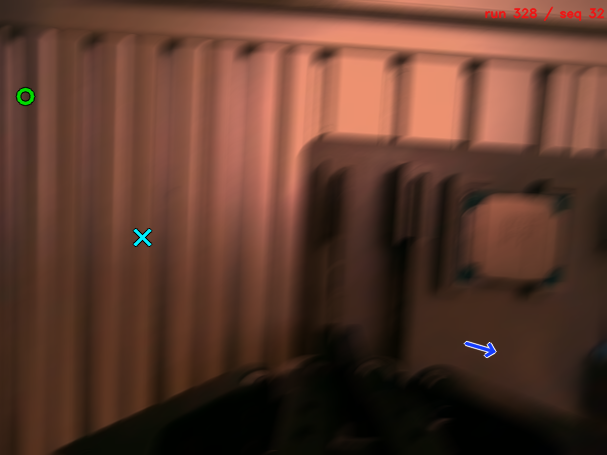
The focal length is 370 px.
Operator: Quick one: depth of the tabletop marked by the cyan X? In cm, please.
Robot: 19.8
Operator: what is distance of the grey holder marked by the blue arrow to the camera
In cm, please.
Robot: 20.1
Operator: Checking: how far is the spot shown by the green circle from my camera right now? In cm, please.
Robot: 19.2
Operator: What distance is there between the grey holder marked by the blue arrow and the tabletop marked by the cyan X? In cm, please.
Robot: 19.9
